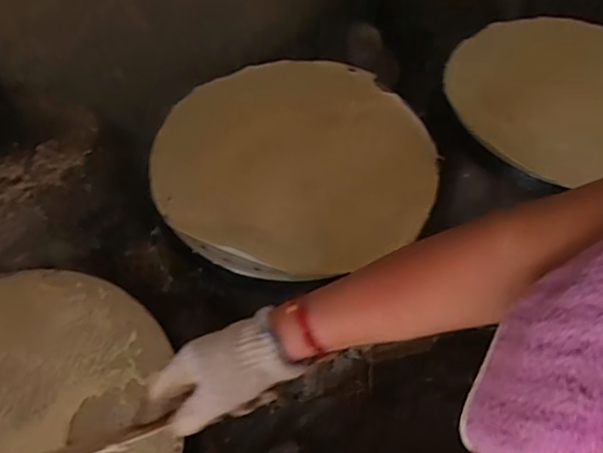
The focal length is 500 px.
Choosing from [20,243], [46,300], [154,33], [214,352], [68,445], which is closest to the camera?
[214,352]

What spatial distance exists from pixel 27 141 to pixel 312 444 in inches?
38.78

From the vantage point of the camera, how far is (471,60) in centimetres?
86.5

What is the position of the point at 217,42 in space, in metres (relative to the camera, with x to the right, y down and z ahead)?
(-0.236, -0.518, 1.412)

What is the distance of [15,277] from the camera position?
59.3 centimetres

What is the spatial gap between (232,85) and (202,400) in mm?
475

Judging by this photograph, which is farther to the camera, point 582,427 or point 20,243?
point 20,243

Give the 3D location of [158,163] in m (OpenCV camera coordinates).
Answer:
(-0.196, -0.086, 0.690)

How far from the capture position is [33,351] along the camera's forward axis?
0.532 m

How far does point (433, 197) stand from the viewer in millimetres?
673

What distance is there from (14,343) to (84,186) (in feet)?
1.279

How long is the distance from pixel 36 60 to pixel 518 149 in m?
0.960

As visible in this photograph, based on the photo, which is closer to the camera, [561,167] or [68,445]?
[68,445]

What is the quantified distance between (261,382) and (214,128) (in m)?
0.396

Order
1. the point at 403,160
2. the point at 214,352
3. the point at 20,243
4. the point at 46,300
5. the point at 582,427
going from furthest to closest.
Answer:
the point at 20,243, the point at 403,160, the point at 46,300, the point at 214,352, the point at 582,427

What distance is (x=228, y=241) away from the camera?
0.602 metres

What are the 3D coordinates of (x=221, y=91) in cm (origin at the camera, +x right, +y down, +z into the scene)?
(-11.7, -19.8, 73.7)

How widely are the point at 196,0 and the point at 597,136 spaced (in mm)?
1012

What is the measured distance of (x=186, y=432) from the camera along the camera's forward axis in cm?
43.8

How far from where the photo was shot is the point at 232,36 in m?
1.417

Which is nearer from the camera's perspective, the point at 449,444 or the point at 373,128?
the point at 373,128

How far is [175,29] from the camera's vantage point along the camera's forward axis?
133.4 cm

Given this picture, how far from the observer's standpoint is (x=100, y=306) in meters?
0.567
